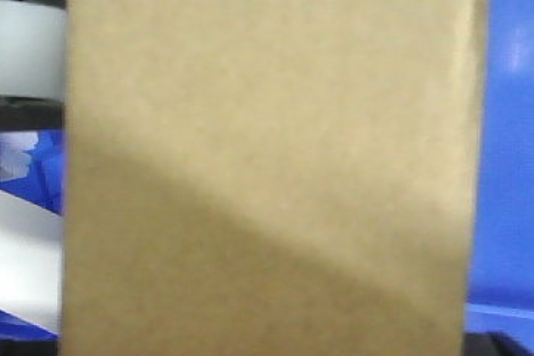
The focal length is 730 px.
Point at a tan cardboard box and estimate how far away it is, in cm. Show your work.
Location: (269, 227)
Edges: (68, 206), (473, 216)
Size in pixels = sqrt((473 - 68)**2 + (216 - 206)**2) = 405 px
Physical size ~ 4.6 cm
Distance = focal length * physical size / size in pixels = 730 * 4.6 / 405 = 8.3 cm
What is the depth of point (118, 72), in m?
0.084
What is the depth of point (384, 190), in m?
0.081
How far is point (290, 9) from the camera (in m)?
0.081
